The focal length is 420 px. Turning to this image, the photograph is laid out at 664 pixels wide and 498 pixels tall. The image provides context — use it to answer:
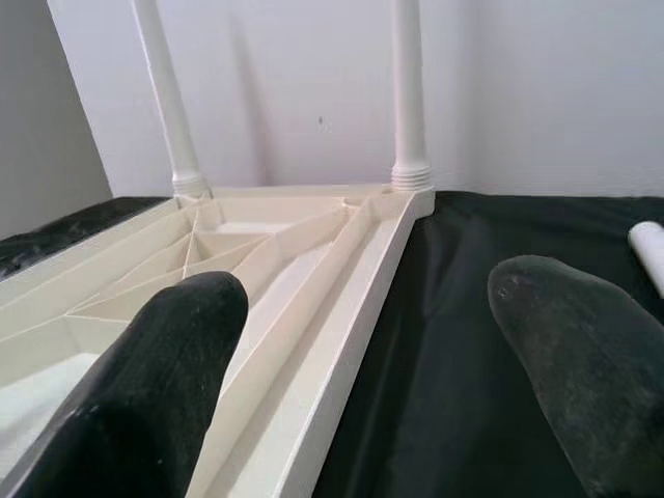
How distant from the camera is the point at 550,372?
0.077 m

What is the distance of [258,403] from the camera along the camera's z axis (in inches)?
9.29

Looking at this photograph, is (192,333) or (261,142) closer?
(192,333)

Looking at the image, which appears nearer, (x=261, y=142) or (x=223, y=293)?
(x=223, y=293)

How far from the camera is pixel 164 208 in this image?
0.556m

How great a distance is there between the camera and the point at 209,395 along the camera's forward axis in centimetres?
7.6

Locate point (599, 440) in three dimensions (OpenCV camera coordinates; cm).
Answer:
(4.2, 3.2, 6.5)

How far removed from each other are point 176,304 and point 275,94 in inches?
23.27

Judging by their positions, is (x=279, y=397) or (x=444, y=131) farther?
(x=444, y=131)

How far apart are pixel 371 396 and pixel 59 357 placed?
0.233m

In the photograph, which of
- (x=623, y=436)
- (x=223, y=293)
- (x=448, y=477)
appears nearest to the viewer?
(x=623, y=436)

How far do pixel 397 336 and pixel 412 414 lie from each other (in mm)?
82

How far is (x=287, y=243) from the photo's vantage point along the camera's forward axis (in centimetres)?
44.7

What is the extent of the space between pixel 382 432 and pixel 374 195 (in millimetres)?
310

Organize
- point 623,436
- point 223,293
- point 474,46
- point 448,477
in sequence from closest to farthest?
point 623,436, point 223,293, point 448,477, point 474,46

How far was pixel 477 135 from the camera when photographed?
20.09 inches

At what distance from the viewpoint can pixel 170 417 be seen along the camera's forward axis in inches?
2.48

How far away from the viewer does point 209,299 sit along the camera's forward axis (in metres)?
0.083

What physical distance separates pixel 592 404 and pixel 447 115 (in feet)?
1.630

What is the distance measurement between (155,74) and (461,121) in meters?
0.388

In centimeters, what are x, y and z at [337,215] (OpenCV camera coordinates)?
(0.7, -2.8, 47.5)

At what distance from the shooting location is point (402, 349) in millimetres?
295

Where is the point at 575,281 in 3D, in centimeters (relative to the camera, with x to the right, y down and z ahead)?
(4.6, 0.8, 7.8)
